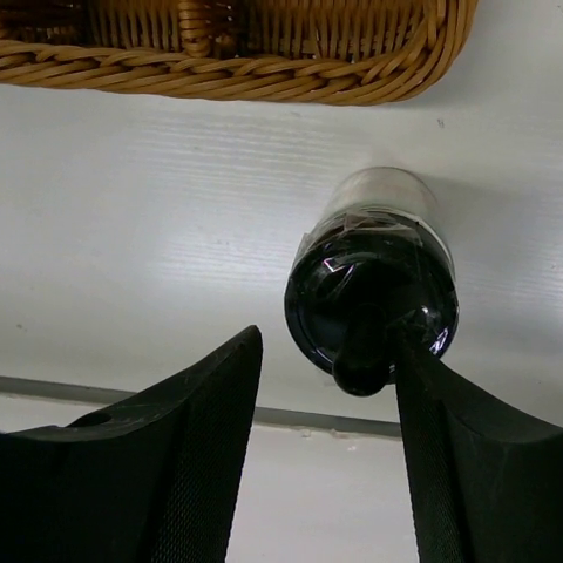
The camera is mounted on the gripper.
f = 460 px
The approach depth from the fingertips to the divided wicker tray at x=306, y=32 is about 15 centimeters.
